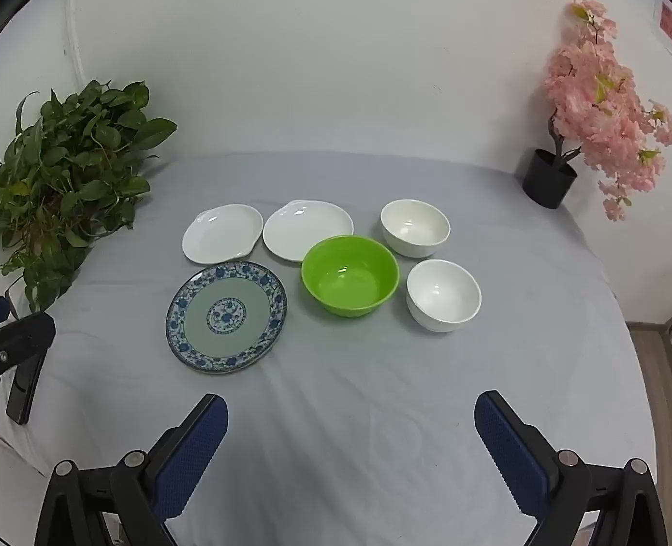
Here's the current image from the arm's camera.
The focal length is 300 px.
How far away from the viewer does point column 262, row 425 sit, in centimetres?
around 30.6 centimetres
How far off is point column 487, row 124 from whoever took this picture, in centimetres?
around 58.1 centimetres
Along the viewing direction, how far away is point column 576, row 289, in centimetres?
around 43.1 centimetres
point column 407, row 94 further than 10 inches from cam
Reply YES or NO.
YES
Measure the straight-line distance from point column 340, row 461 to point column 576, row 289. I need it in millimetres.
around 513 millimetres
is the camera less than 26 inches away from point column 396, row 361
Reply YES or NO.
YES
